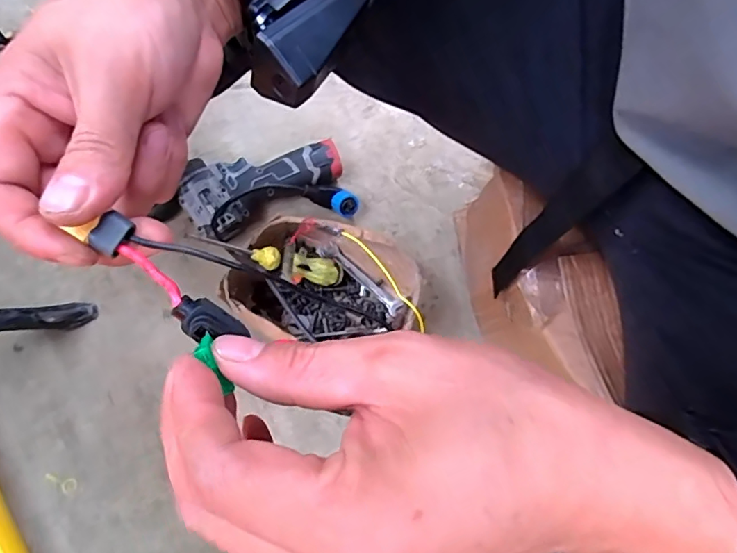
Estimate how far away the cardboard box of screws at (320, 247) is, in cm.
61.2
